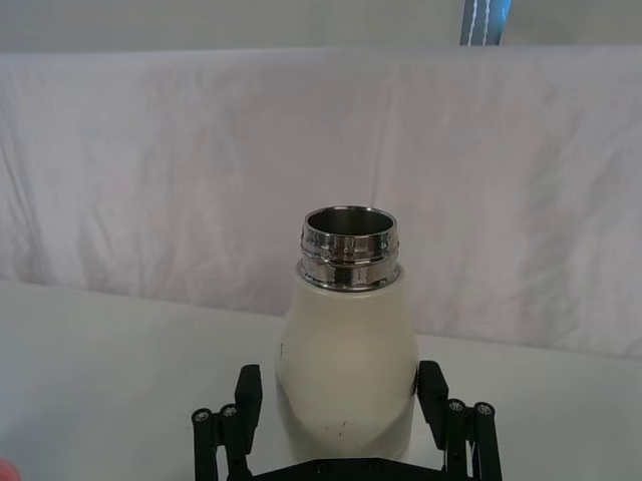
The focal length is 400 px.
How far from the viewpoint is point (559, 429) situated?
1.096ft

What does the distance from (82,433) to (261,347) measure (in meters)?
0.18

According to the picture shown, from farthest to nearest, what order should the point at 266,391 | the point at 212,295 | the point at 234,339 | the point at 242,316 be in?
1. the point at 212,295
2. the point at 242,316
3. the point at 234,339
4. the point at 266,391

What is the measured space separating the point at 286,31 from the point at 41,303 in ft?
1.88

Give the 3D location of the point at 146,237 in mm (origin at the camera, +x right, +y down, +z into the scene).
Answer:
(-261, -13, 579)

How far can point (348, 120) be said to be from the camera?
0.45m

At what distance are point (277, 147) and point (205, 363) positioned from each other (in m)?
0.26

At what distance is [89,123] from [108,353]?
12.27 inches

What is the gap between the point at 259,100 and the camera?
46.7cm

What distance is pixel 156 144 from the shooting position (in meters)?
0.52

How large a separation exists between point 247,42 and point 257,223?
1.264 ft

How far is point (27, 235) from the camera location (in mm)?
630

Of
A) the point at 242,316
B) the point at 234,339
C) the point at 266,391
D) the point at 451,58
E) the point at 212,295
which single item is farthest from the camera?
the point at 212,295

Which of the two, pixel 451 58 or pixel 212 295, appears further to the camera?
pixel 212 295

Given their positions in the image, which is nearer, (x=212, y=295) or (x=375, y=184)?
(x=375, y=184)

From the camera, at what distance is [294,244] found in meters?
0.53

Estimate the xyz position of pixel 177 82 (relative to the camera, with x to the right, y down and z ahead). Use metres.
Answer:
(-0.181, -0.202, 0.482)

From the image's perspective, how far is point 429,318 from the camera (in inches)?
20.54

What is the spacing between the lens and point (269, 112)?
18.47 inches

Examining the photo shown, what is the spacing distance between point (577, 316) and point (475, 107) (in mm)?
284

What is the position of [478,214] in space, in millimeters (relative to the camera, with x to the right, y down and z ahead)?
(180, -37, 459)

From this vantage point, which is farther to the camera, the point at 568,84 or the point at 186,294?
the point at 186,294

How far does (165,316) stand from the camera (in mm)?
497
